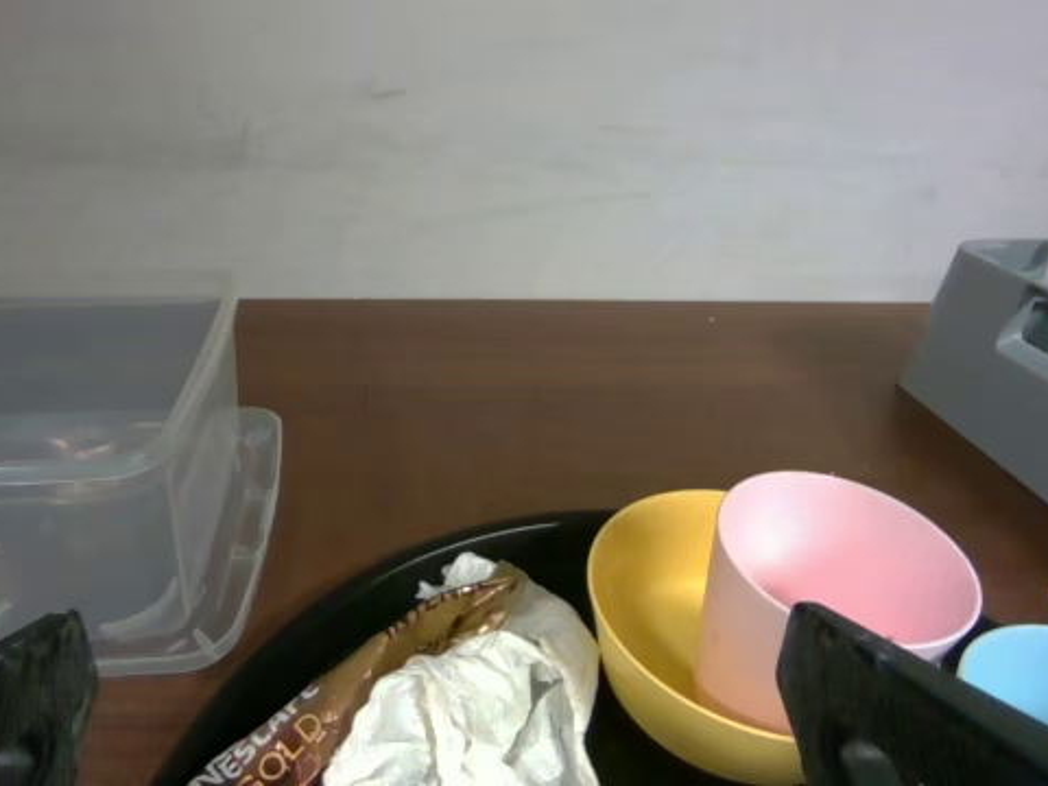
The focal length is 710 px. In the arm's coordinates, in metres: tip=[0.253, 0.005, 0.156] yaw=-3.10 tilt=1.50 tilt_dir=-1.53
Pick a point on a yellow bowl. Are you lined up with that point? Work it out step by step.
Yellow bowl: pixel (651, 549)
Spot straight below the gripper: below the image
Gap right in the image ~ 0.092 m
Gap up in the image ~ 0.166 m
Image right, in the arm's axes = (cos(yaw), sin(yaw)) = (cos(-3.10), sin(-3.10)) = (-0.999, -0.042)
Image up, in the arm's axes = (-sin(yaw), cos(yaw)) = (0.042, -0.999)
Move = gap right * image right + gap up * image up = 0.092 * (-0.999, -0.042) + 0.166 * (0.042, -0.999) = (-0.085, -0.170) m
Goal = tip + move = (0.253, 0.005) + (-0.085, -0.170) = (0.168, -0.165) m
Distance to move = sqrt((-0.085)**2 + (-0.170)**2) = 0.190 m
Lined up (within 0.02 m)? 0.190 >= 0.02, so no
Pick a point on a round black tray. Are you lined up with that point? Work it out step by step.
Round black tray: pixel (540, 542)
Spot straight below the gripper: below the image
Gap right in the image ~ 0.048 m
Gap up in the image ~ 0.192 m
Image right, in the arm's axes = (cos(yaw), sin(yaw)) = (cos(-3.10), sin(-3.10)) = (-0.999, -0.042)
Image up, in the arm's axes = (-sin(yaw), cos(yaw)) = (0.042, -0.999)
Move = gap right * image right + gap up * image up = 0.048 * (-0.999, -0.042) + 0.192 * (0.042, -0.999) = (-0.040, -0.194) m
Goal = tip + move = (0.253, 0.005) + (-0.040, -0.194) = (0.213, -0.189) m
Distance to move = sqrt((-0.040)**2 + (-0.194)**2) = 0.198 m
Lined up (within 0.02 m)? 0.198 >= 0.02, so no
